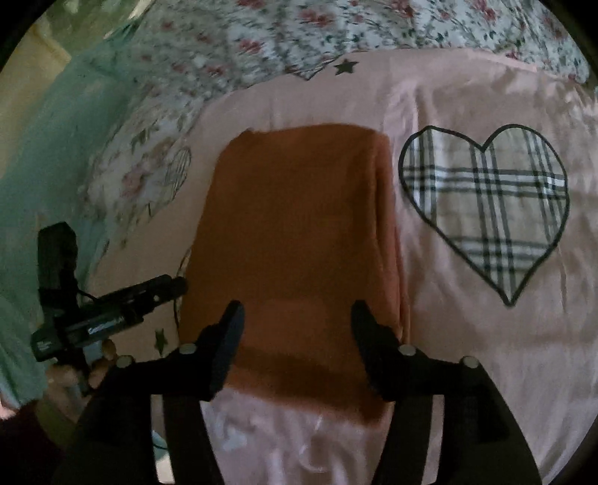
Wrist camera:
Quick one: depth of the spot at pixel [353, 230]?
Its depth is about 0.178 m.
How far apart, point to point, are the spot at pixel [450, 350] and the pink sheet near [467, 336]?
~0.017 m
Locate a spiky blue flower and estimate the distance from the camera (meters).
I can't find the spiky blue flower in this picture.
